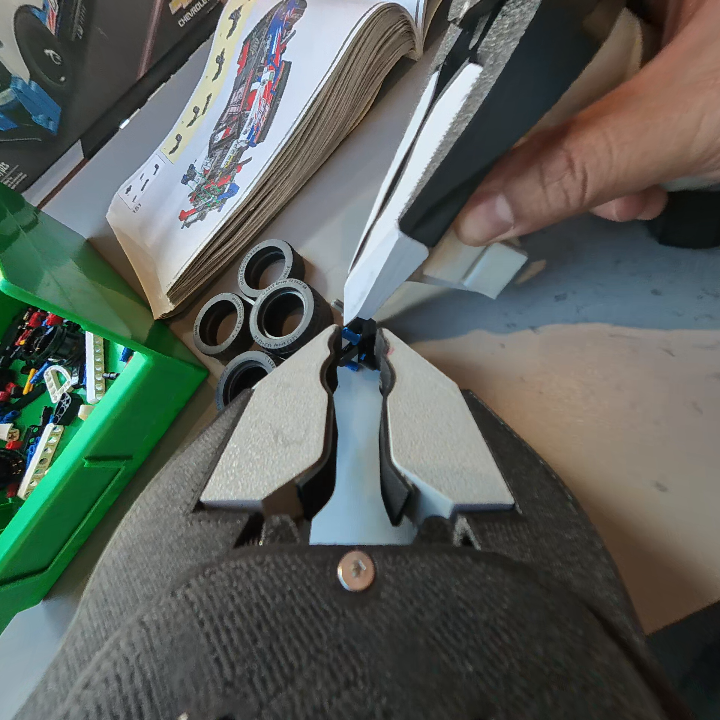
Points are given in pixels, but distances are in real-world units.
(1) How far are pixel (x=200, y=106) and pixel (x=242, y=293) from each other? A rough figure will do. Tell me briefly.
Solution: Just about 208 mm.
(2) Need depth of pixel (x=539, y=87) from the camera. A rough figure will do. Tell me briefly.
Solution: Maybe 62 mm.
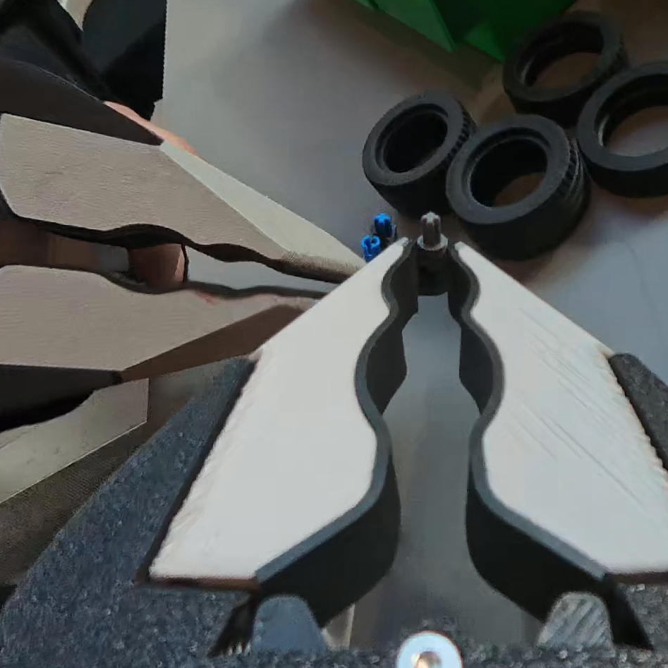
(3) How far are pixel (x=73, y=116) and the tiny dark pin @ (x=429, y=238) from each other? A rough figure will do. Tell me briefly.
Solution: Just about 93 mm.
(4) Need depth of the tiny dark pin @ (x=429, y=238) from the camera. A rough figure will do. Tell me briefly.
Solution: Maybe 136 mm.
